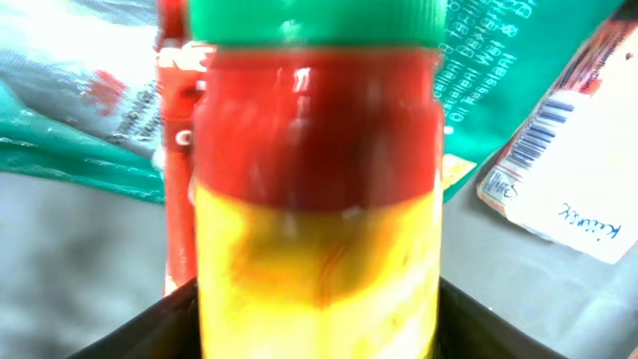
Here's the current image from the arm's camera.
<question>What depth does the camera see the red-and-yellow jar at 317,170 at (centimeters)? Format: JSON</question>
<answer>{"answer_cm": 6.1}</answer>
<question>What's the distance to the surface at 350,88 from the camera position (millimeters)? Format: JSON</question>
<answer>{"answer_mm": 60}</answer>
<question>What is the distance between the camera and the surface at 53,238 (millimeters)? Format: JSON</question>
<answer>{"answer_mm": 125}</answer>
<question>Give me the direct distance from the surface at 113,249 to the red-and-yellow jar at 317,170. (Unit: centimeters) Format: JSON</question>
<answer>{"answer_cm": 11.1}</answer>
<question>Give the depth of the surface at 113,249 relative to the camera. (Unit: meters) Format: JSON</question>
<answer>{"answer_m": 0.129}</answer>
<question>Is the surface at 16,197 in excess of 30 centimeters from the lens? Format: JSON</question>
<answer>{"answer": false}</answer>
